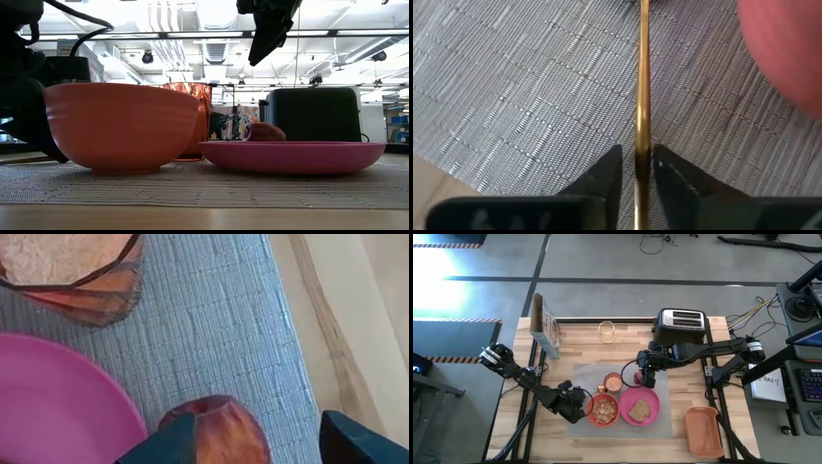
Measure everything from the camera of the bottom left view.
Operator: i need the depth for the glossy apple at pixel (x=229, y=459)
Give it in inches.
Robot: 8.9 in
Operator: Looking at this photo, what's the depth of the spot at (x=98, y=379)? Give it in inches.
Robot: 10.5 in
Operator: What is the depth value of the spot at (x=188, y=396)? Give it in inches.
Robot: 11.3 in
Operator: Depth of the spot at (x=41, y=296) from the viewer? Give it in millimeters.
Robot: 189 mm
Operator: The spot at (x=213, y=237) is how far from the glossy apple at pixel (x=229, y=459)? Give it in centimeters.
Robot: 16.8 cm
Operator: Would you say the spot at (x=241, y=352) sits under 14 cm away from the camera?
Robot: No
